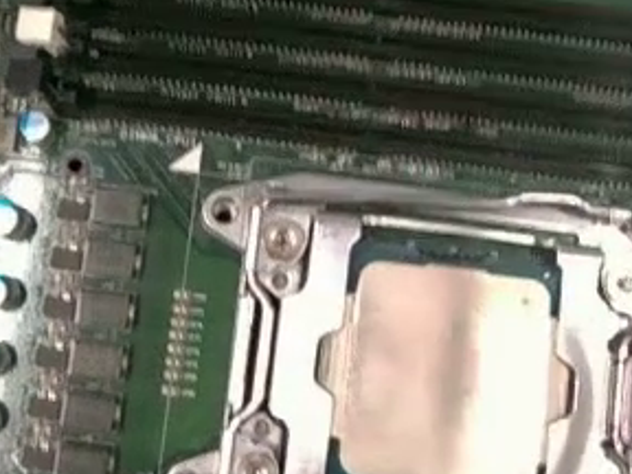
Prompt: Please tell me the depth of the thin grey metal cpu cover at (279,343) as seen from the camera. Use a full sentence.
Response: Along the camera's viewing axis, the thin grey metal cpu cover at (279,343) is 6.8 in out.

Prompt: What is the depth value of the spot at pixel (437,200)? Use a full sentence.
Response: In this image, the depth of the spot at pixel (437,200) is roughly 7.2 in.

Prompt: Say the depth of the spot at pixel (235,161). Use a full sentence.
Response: The distance from the camera to the spot at pixel (235,161) is 7.1 in.

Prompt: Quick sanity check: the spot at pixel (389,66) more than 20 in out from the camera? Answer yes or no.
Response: No

